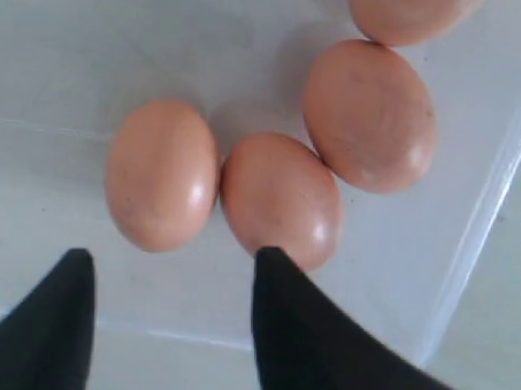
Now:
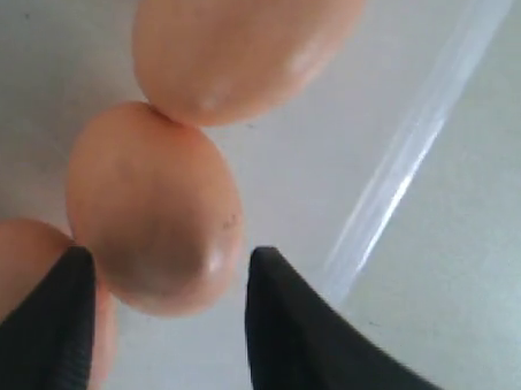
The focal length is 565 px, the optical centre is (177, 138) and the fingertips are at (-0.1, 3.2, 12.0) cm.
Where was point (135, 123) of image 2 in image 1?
[356, 48]
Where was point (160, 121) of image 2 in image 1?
[372, 45]
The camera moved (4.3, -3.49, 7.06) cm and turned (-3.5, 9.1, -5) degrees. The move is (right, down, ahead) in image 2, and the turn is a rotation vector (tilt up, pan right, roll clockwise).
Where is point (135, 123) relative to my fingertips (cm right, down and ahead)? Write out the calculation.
Same point in image 1: (356, 48)
Lens distortion: small
Corrected for the turn = (356, 48) rotated by (3.5, -9.1, 5) degrees = (271, 28)
Shift in x = 271 - 135 = 136 px
Pixels from centre = 271 - 177 = 94 px
Depth = (focal length × move right - pixels from centre × move ahead) / shift = (565 × 4.3 - 94 × 7.06) / 136 = (2429.5 - 663.64) / 136 = 1765.86 / 136 = 13.0 cm
Right of the camera = (x - centre x) × depth / focal length = (135 - 177) × 13.0 / 565 = -1.0 cm
Down from the camera = (y - centre y) × depth / focal length = (123 - 138) × 13.0 / 565 = -0.3 cm
From the fingertips = (right, down, depth) - fingertips = (-1.0, -0.3, 13.0) - (-0.1, 3.2, 12.0) = (-0.9, -3.5, 1.0) cm
Between the fingers? no
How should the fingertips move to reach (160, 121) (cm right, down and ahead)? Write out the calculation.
Same point in image 1: (372, 45)
Lens distortion: small
Corrected for the turn = (372, 45) rotated by (3.5, -9.1, 5) degrees = (286, 27)
Shift in x = 286 - 160 = 126 px
Pixels from centre = 286 - 177 = 109 px
Depth = (focal length × move right - pixels from centre × move ahead) / shift = (565 × 4.3 - 109 × 7.06) / 126 = (2429.5 - 769.54) / 126 = 1659.96 / 126 = 13.2 cm
Right of the camera = (x - centre x) × depth / focal length = (160 - 177) × 13.2 / 565 = -0.4 cm
Down from the camera = (y - centre y) × depth / focal length = (121 - 138) × 13.2 / 565 = -0.4 cm
From the fingertips = (right, down, depth) - fingertips = (-0.4, -0.4, 13.2) - (-0.1, 3.2, 12.0) = (-0.3, -3.6, 1.2) cm
Between the fingers? no
